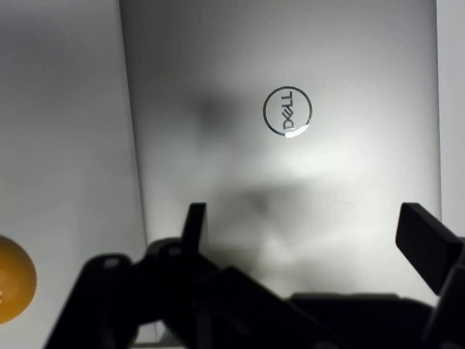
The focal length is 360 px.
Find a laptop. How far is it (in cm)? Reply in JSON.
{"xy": [287, 165], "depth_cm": 25.6}
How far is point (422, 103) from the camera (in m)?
0.26
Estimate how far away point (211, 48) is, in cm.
24.5
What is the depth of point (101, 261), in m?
0.11
